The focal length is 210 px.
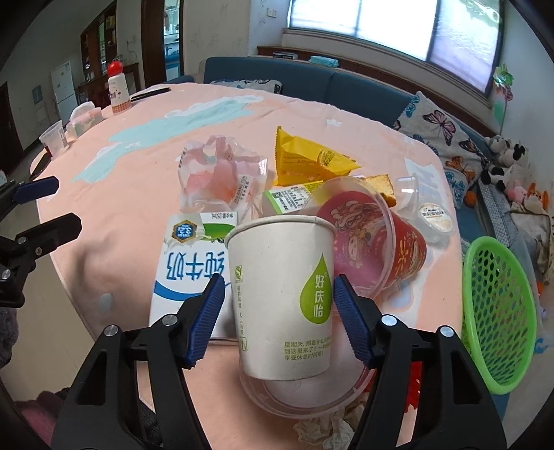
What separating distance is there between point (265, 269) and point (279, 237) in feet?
0.055

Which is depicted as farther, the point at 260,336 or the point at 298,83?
the point at 298,83

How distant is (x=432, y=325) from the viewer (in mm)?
162

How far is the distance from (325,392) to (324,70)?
1442mm

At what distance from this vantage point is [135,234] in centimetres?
20.5

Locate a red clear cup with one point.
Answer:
(374, 239)

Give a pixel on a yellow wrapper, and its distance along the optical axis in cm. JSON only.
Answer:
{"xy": [305, 159], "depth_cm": 19.9}

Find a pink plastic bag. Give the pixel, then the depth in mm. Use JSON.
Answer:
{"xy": [222, 173], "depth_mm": 228}

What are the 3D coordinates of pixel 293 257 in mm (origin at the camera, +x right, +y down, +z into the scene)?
(7, 16, 100)

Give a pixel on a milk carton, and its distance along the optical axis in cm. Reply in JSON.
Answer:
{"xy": [189, 263], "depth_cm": 14.7}

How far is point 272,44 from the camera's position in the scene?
1.445m

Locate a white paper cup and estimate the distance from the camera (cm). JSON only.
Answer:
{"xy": [282, 294], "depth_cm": 9.6}

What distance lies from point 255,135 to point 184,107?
29.2cm

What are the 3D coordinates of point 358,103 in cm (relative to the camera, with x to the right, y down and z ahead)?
(46.8, -70.7, 105.8)

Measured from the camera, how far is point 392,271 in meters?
0.116

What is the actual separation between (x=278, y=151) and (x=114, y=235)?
0.220 m

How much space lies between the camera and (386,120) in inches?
40.25

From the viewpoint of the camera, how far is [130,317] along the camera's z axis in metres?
0.145

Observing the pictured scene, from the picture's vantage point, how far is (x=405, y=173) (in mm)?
348

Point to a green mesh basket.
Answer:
(499, 312)

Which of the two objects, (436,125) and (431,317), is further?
(436,125)

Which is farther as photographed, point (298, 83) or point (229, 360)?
point (298, 83)

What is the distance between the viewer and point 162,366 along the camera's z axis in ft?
0.156
